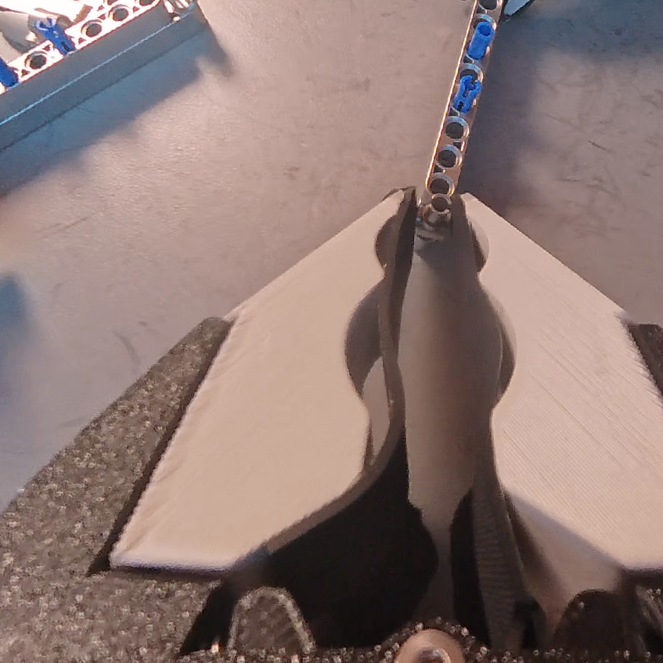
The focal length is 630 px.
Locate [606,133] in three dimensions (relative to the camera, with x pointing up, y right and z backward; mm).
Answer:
(54, 75, -158)

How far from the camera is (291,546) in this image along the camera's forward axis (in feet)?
0.228

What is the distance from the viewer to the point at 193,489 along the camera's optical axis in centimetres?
7.7

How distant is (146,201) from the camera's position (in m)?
0.175

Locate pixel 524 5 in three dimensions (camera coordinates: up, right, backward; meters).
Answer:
(0.093, 0.054, -0.164)

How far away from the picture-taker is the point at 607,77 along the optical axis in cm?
16.1

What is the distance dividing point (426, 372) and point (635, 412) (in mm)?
77

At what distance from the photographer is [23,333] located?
0.172 metres

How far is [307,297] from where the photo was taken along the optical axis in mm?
104

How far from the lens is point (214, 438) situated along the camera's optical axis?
0.271 feet

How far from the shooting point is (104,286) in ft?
0.563

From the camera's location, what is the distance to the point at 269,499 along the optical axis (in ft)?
0.245

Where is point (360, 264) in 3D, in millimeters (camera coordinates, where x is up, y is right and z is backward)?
(12, 6, -110)
